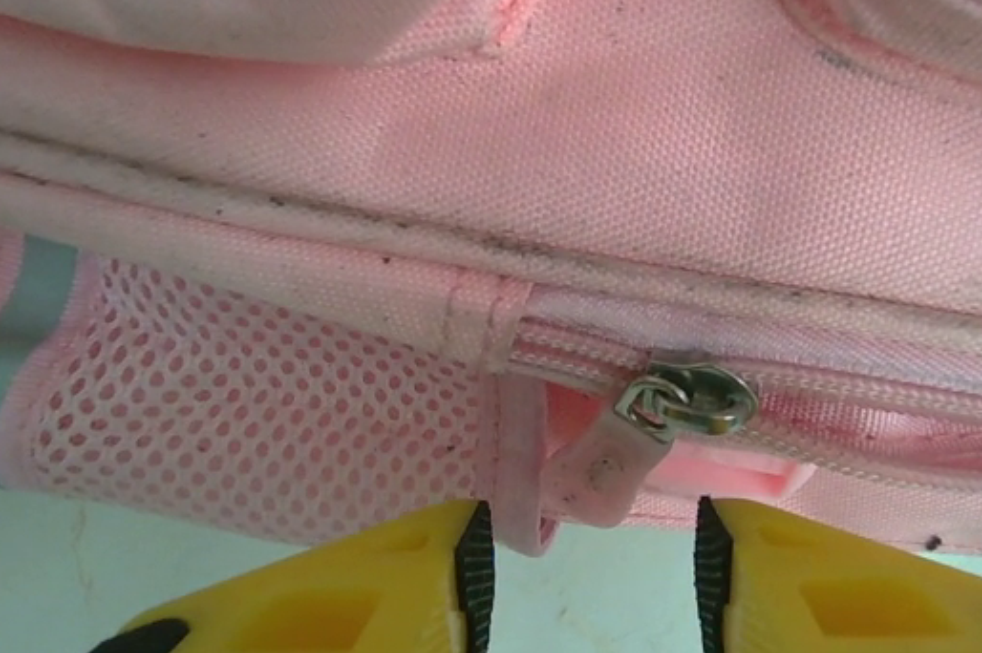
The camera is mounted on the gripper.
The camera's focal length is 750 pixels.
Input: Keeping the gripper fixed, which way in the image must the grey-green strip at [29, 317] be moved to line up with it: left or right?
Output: right
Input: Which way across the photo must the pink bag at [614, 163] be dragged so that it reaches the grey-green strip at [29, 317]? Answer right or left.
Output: left
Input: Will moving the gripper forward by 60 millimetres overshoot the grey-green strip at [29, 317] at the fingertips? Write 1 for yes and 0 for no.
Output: 1
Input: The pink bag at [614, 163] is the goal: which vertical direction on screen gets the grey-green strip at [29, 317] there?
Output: up
